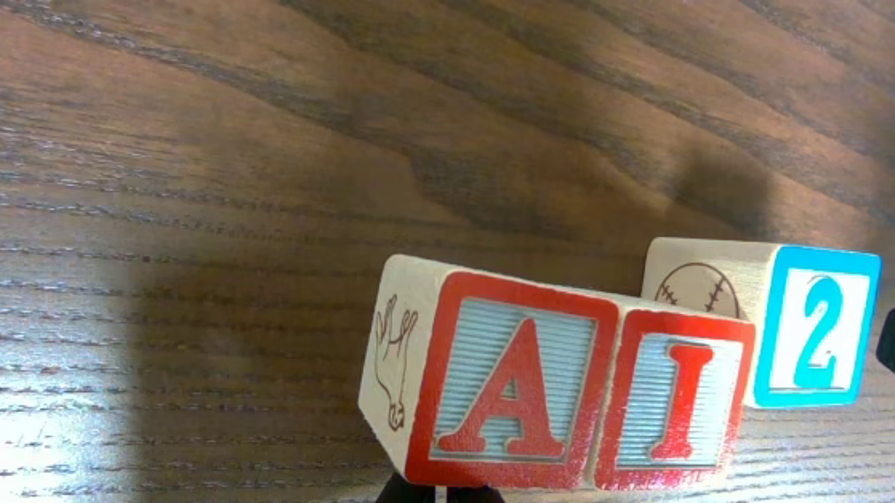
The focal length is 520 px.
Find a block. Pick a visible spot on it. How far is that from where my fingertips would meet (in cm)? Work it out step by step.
Where the fingertips would meet: at (432, 472), depth ≈ 9.5 cm
Block: at (798, 289), depth ≈ 9.1 cm
Forward = object depth - fingertip depth = 9.1 - 9.5 = -0.4 cm
Right of the fingertips ≈ 6.5 cm
Down from the fingertips ≈ -3.4 cm
Distance = √(forward² + right² + down²) = √((-0.4)² + 6.5² + (-3.4)²) = 7.3 cm
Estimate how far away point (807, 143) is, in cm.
13.0
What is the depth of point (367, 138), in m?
0.09
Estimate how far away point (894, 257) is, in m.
0.15
